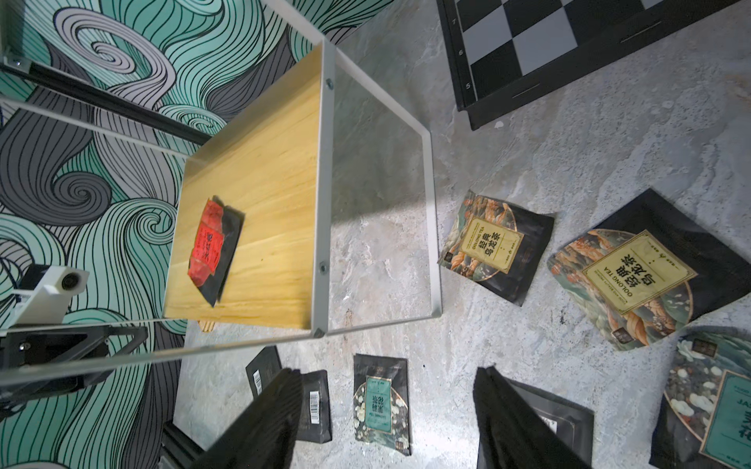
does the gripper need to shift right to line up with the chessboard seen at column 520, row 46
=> yes
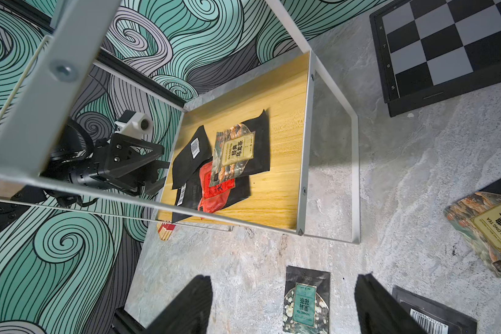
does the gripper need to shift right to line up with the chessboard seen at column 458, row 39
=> yes
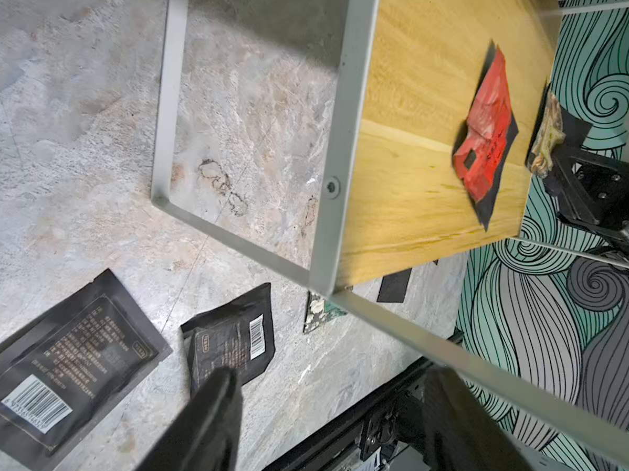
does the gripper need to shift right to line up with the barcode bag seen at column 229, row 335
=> no
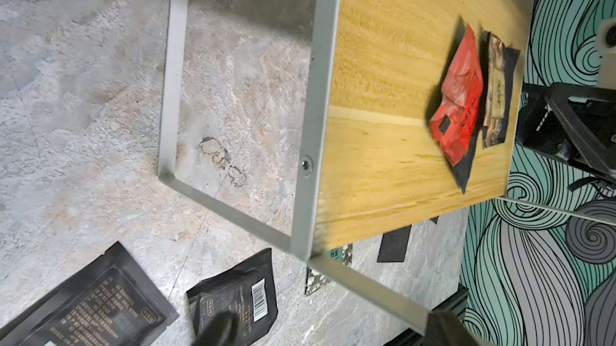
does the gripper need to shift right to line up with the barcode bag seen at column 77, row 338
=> no
